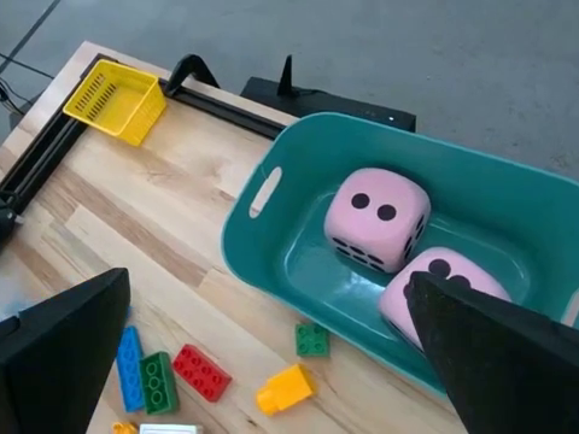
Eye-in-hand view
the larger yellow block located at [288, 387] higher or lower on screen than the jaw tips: lower
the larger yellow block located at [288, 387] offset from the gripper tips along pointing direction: 20.7 cm
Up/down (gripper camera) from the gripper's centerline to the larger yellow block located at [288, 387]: down
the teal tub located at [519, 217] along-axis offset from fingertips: 23.0 cm
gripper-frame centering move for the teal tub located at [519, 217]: 24.4 cm right and 6.5 cm down
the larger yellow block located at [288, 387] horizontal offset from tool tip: 4.3 cm right
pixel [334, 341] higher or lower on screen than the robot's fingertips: lower
